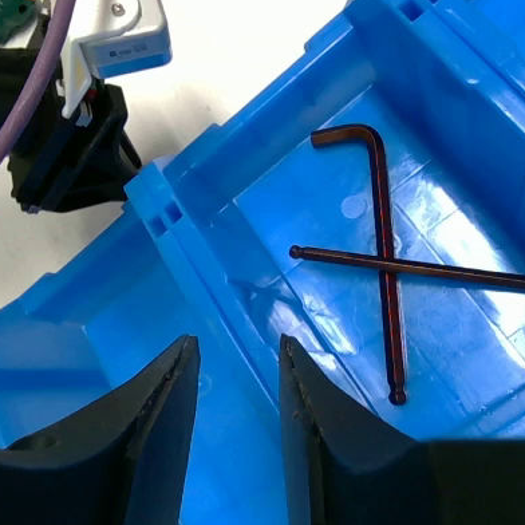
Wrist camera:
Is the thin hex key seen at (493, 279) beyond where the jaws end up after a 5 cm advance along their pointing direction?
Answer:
Yes
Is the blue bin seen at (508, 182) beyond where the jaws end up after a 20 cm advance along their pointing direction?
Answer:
No
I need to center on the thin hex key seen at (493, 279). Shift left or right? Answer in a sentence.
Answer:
The lateral correction needed for the thin hex key seen at (493, 279) is to the right.
